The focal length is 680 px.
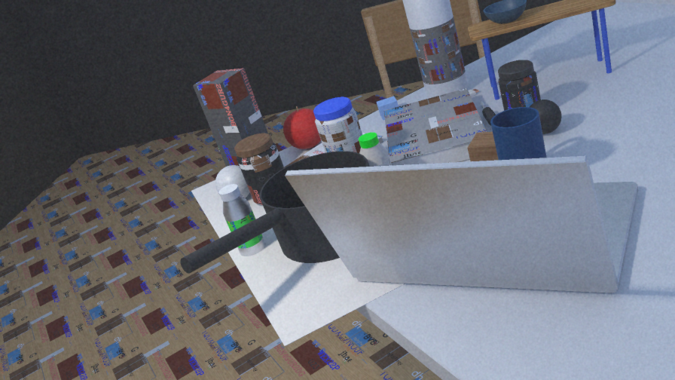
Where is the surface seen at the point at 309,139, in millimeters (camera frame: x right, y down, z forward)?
(-55, -98, 1345)

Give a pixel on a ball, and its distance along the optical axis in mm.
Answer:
(548,114), 1100 mm

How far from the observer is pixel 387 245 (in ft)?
2.719

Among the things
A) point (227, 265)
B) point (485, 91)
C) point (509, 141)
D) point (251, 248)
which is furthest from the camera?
point (227, 265)

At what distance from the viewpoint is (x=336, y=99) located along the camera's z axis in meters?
1.144

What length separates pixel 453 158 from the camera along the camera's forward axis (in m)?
1.137

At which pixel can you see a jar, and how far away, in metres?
[518, 84], 1.162 metres

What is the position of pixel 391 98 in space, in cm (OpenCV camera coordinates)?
(11.1, -18.8, 140.7)

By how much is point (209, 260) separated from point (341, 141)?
0.345 m

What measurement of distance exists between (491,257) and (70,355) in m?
2.317

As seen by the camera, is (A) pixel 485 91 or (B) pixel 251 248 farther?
(A) pixel 485 91

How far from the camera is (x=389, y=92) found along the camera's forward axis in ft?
8.767

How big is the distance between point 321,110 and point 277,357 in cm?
136.6

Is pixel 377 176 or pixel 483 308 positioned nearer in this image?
pixel 377 176

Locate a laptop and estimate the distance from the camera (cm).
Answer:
[475,222], 73.8 cm

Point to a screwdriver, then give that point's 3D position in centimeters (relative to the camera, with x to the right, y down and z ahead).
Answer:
[487,112], at (27.1, -13.9, 123.6)

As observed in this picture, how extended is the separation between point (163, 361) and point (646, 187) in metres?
1.955

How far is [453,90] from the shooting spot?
1377mm

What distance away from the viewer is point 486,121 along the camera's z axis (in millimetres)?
1249

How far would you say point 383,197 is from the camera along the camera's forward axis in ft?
2.483

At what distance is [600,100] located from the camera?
118.5cm
